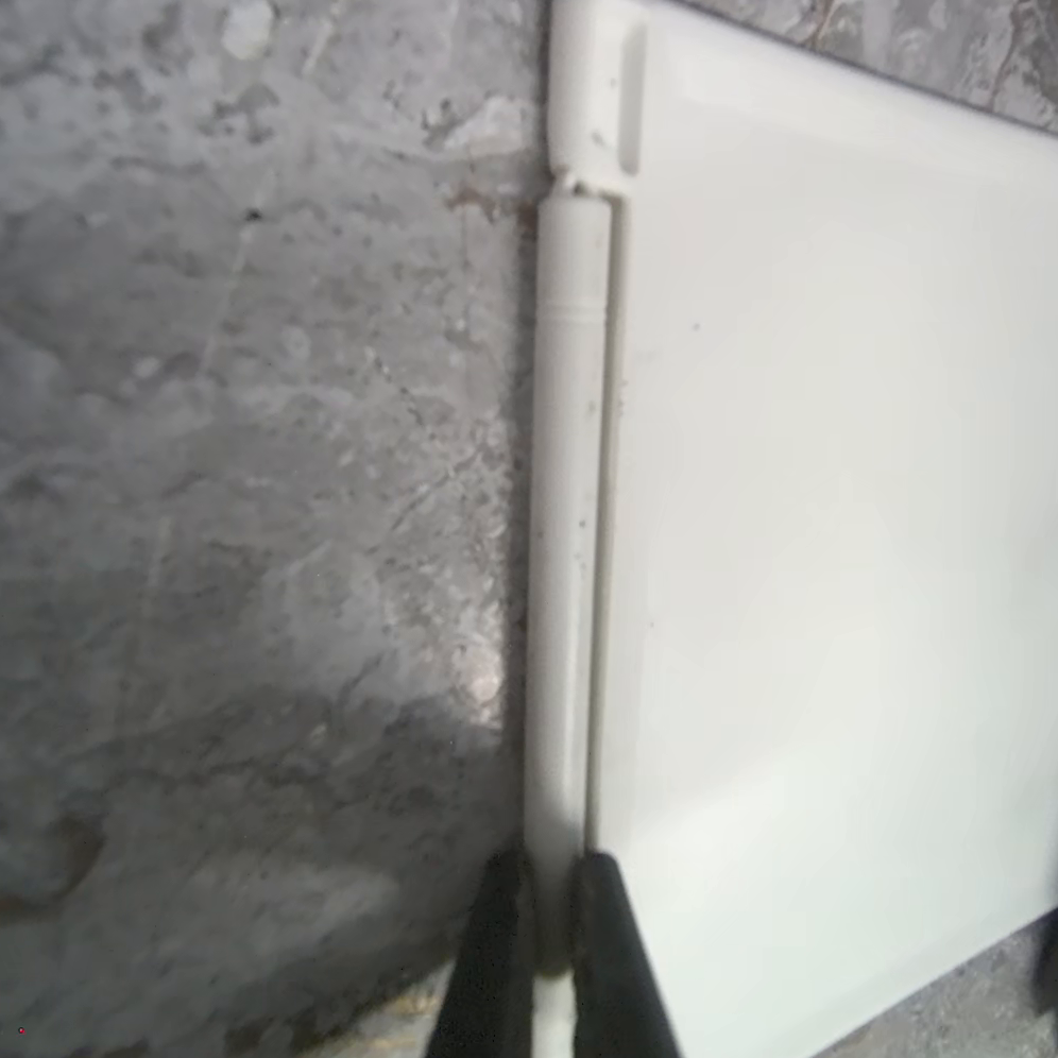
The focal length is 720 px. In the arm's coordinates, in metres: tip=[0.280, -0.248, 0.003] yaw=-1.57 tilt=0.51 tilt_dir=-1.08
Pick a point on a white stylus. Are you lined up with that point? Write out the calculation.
White stylus: at (568, 499)
Spot straight below the gripper: (559, 907)
Gap right in the image ≈ -0.003 m
Gap up in the image ≈ 0.054 m
Image right, in the arm's axes = (cos(yaw), sin(yaw)) = (cos(-1.57), sin(-1.57)) = (0.001, -1.000)
Image up, in the arm's axes = (-sin(yaw), cos(yaw)) = (1.000, 0.001)
Move = gap right × image right + gap up × image up = -0.003 × (0.001, -1.000) + 0.054 × (1.000, 0.001) = (0.054, 0.003) m
Target = tip + move = (0.280, -0.248) + (0.054, 0.003) = (0.334, -0.245) m
Length of the move = √(0.054² + 0.003²) = 0.054 m
Lined up (within 0.02 m)? 0.054 ≥ 0.02, so no
